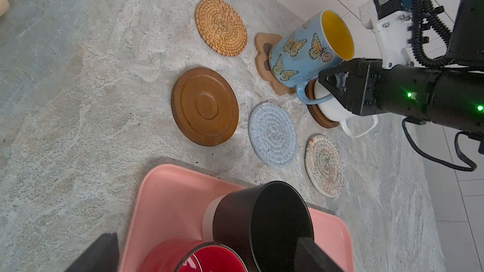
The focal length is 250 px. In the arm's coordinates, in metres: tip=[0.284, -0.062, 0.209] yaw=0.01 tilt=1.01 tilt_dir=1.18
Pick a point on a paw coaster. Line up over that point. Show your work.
Paw coaster: pixel (263, 58)
Going straight down, the gripper lands at: (97, 234)
Gap right in the image: about 0.243 m
Gap up in the image: about 0.269 m
Image right, in the arm's axes = (cos(yaw), sin(yaw)) = (cos(0.01), sin(0.01)) = (1.000, 0.010)
Image up, in the arm's axes = (-sin(yaw), cos(yaw)) = (-0.010, 1.000)
Move = gap right * image right + gap up * image up = 0.243 * (1.000, 0.010) + 0.269 * (-0.010, 1.000) = (0.240, 0.271) m
New position = tip + move = (0.284, -0.062) + (0.240, 0.271) = (0.524, 0.209) m
Length of the move = sqrt(0.240^2 + 0.271^2) = 0.362 m
Lined up before moving (within 0.02 m)? 0.362 >= 0.02, so no
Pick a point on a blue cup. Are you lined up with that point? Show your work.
Blue cup: pixel (307, 49)
Going straight down, the gripper lands at: (97, 234)
Gap right in the image: about 0.256 m
Gap up in the image: about 0.240 m
Image right, in the arm's axes = (cos(yaw), sin(yaw)) = (cos(0.01), sin(0.01)) = (1.000, 0.010)
Image up, in the arm's axes = (-sin(yaw), cos(yaw)) = (-0.010, 1.000)
Move = gap right * image right + gap up * image up = 0.256 * (1.000, 0.010) + 0.240 * (-0.010, 1.000) = (0.254, 0.243) m
New position = tip + move = (0.284, -0.062) + (0.254, 0.243) = (0.538, 0.181) m
Length of the move = sqrt(0.254^2 + 0.243^2) = 0.352 m
Lined up (within 0.02 m)? 0.352 >= 0.02, so no
